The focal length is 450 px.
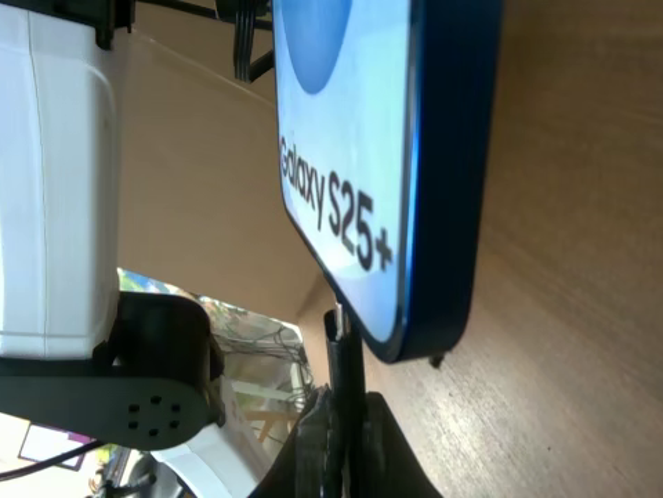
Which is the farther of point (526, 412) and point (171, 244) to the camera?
point (171, 244)

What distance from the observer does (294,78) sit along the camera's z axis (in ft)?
0.278

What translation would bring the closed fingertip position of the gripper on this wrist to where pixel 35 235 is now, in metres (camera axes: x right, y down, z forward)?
(-0.160, -0.041, 0.147)

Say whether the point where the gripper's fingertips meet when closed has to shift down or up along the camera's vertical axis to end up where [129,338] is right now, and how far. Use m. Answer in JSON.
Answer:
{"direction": "down", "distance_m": 0.024}

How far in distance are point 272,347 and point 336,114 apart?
252.2 cm

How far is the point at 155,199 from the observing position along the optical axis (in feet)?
2.659

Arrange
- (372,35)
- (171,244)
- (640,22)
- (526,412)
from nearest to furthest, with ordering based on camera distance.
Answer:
(372,35) → (526,412) → (640,22) → (171,244)

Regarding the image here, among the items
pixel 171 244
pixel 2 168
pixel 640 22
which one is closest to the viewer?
pixel 2 168

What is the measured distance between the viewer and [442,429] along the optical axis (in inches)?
19.54

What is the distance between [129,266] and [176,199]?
0.500ft

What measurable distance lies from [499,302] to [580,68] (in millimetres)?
286

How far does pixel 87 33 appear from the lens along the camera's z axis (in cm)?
20.3

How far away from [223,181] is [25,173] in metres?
0.605

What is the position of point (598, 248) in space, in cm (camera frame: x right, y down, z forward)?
(24.9, -0.1, 40.1)

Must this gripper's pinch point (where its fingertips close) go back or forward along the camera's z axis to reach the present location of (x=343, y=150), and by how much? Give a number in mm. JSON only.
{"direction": "back", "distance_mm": 37}

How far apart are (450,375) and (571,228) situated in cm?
21.1

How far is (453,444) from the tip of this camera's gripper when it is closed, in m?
0.437

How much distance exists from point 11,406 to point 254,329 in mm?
2207

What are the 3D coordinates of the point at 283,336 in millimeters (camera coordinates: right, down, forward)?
(-257, 482, 2485)

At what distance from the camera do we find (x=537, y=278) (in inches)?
17.72

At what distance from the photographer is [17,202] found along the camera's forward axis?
23.3 centimetres

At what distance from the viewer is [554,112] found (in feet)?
1.669

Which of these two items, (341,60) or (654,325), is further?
(654,325)

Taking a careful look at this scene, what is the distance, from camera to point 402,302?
0.045 metres

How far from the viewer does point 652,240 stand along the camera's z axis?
358 mm

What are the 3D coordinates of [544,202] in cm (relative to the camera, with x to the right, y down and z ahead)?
(23.4, -5.1, 47.7)

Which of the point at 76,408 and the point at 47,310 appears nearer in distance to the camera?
the point at 47,310
